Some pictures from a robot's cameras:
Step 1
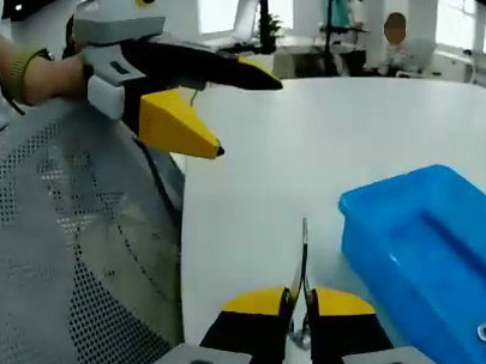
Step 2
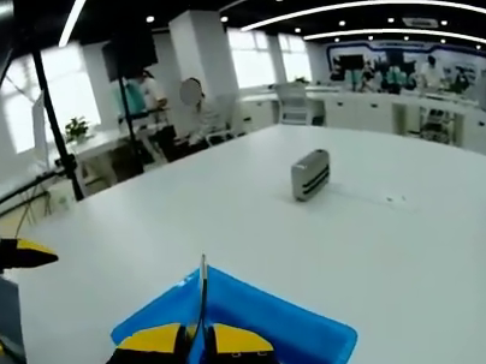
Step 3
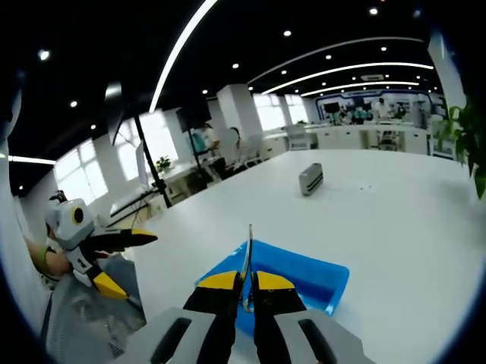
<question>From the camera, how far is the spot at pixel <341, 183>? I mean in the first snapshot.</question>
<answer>0.259 m.</answer>
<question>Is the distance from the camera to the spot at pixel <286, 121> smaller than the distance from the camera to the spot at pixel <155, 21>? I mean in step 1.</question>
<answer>No.</answer>
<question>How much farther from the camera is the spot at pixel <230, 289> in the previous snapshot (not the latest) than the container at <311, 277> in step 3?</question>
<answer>0.043 m.</answer>
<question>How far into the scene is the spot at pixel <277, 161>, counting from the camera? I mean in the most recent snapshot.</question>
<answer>0.958 m.</answer>
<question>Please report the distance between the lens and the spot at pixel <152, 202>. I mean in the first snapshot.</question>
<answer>0.226 m.</answer>
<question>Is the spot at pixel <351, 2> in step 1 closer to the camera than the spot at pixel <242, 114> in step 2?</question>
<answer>Yes.</answer>
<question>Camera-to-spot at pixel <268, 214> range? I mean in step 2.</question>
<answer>0.432 m.</answer>
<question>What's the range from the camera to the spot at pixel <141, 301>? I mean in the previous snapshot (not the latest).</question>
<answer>0.264 m.</answer>
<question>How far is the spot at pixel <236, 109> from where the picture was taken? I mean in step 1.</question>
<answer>0.493 m.</answer>
